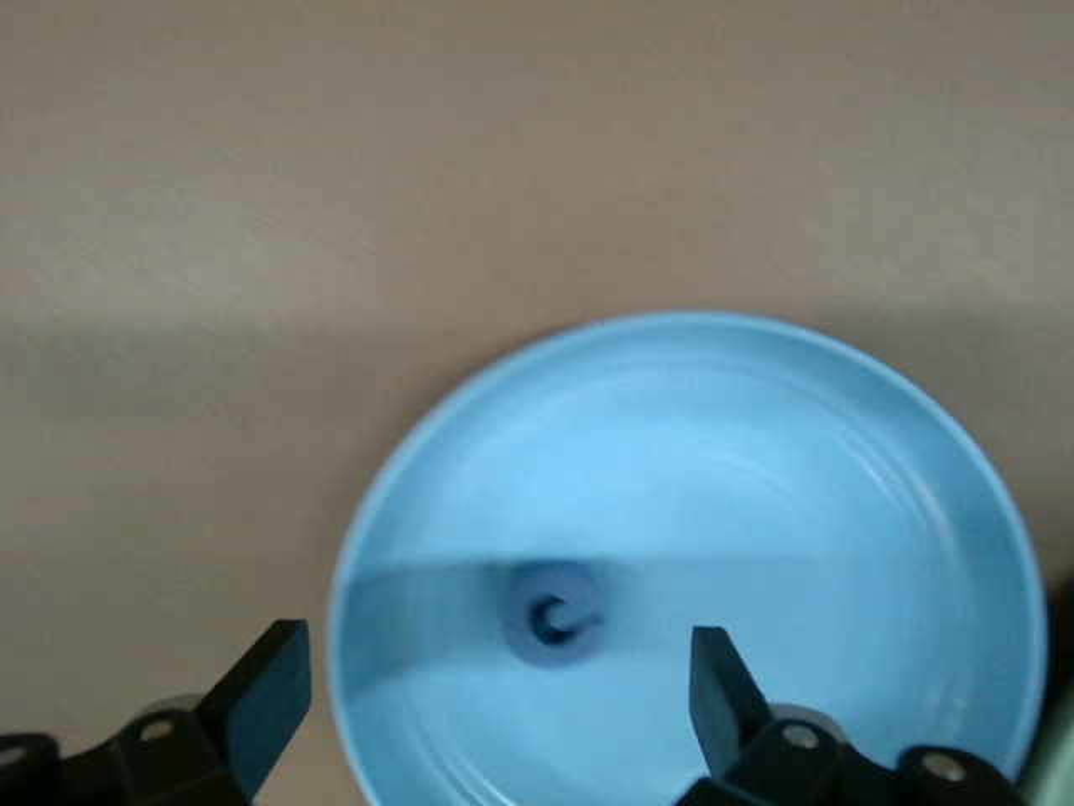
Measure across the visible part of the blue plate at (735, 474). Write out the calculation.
Real span: about 18.6 cm
Edge pixels: (334, 586), (1023, 528)
Span in the image = sqrt((1023 - 334)^2 + (586 - 528)^2) = 691 px
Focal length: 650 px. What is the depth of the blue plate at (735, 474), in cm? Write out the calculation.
Distance = focal length * real span / span in the image = 650 * 18.6 / 691 = 17.5 cm
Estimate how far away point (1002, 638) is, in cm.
18.0
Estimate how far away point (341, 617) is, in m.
0.181
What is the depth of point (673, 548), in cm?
19.7
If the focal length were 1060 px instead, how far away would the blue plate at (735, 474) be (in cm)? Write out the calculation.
Distance = focal length * real span / span in the image = 1060 * 18.6 / 691 = 28.5 cm
